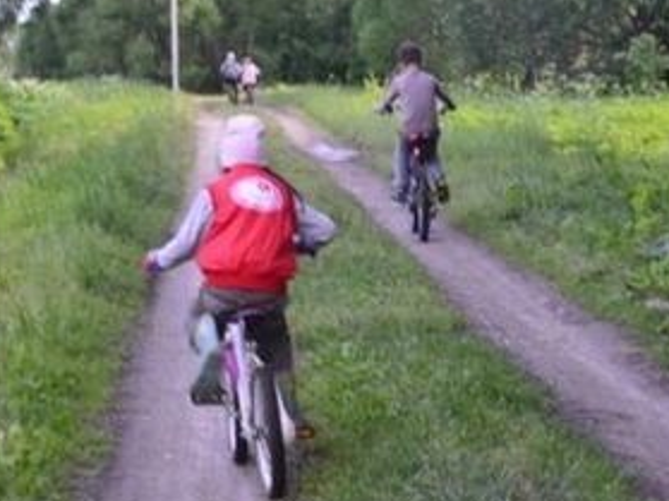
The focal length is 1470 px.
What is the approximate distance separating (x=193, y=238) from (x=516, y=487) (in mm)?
2159

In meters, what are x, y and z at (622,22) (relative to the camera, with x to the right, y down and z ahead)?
(7.18, -5.68, 36.43)

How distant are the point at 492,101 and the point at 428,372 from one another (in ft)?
82.0

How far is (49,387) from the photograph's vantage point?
8792 millimetres

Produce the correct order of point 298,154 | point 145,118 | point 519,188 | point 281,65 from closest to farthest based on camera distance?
point 519,188, point 298,154, point 145,118, point 281,65

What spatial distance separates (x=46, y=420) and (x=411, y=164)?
8.04m

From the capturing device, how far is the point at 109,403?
904cm

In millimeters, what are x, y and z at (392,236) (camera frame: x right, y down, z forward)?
(598, -150, 15246)

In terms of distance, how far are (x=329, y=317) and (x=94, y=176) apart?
7955 millimetres

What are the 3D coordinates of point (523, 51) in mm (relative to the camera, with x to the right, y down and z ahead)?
(4916, -5163, 37991)

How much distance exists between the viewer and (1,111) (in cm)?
2496

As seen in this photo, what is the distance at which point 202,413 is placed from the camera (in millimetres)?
8902

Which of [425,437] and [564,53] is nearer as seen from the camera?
[425,437]

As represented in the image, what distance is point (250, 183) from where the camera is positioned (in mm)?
7343

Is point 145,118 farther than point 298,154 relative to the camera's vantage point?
Yes

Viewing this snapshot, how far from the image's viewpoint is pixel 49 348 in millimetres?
9575

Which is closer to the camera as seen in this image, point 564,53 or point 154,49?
point 564,53

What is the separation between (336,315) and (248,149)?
11.3 ft

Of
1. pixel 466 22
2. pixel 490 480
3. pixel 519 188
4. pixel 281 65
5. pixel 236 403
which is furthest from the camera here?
pixel 281 65

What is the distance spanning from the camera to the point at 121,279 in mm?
12640

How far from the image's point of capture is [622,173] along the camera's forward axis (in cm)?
1751

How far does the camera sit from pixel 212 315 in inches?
294

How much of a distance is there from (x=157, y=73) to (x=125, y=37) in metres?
2.66
